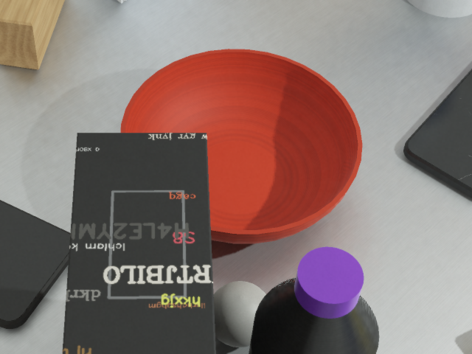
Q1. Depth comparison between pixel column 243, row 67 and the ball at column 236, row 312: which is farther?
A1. pixel column 243, row 67

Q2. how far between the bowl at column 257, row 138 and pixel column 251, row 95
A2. 3.2 cm

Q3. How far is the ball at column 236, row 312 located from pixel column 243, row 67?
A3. 20.1 cm

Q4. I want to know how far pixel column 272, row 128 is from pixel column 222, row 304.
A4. 16.9 cm

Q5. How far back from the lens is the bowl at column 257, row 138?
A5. 68.5 cm

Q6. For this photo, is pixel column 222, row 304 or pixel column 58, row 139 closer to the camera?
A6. pixel column 222, row 304

